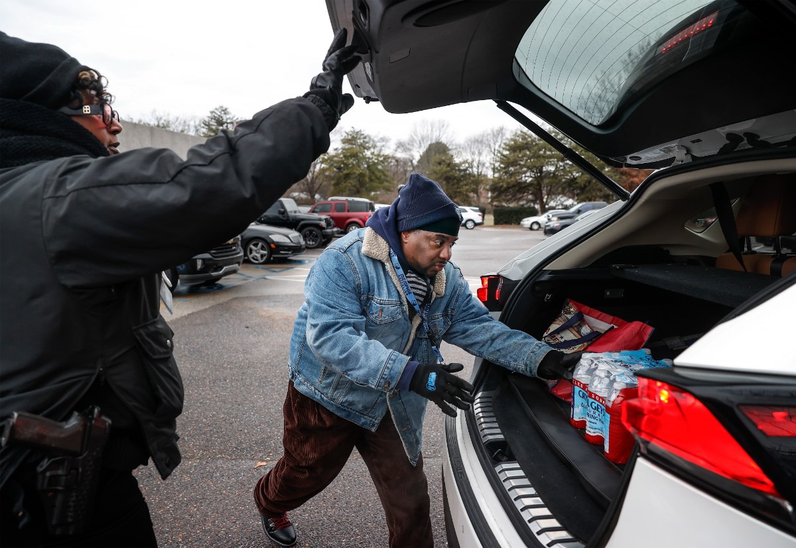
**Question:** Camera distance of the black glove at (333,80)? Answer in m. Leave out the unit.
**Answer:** 1.35

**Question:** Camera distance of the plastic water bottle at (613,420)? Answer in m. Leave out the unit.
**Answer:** 1.53

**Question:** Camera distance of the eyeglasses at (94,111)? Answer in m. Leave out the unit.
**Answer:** 1.27

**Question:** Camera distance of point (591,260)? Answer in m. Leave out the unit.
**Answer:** 2.12

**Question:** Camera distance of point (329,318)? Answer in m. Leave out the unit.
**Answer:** 1.62

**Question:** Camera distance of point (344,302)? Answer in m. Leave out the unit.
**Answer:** 1.66

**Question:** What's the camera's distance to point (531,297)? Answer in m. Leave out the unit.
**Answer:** 2.06

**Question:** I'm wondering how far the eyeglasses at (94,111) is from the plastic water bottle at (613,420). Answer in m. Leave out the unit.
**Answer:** 1.44

